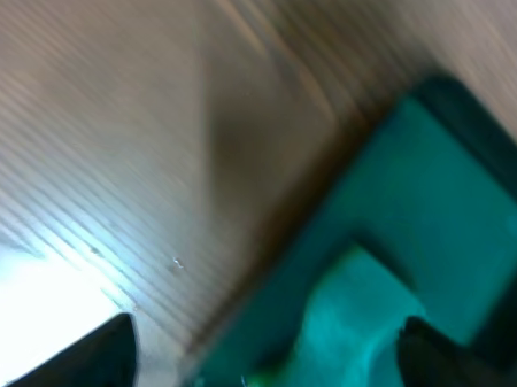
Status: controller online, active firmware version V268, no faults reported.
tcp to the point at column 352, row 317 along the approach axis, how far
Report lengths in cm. Approx. 10.9 cm
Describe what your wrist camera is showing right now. A brown wood-grain surface fills the left and top of the view, with a bright patch of glare at the lower left. On the right is a dark green or teal object with a rounded corner and a lighter teal piece on it. Blurry dark shapes, probably parts of the gripper, show along the bottom edge.
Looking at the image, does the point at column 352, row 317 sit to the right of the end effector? Yes
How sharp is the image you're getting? Quite blurry overall
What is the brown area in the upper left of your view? A wood-grain surface
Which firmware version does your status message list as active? The active firmware version is V268.
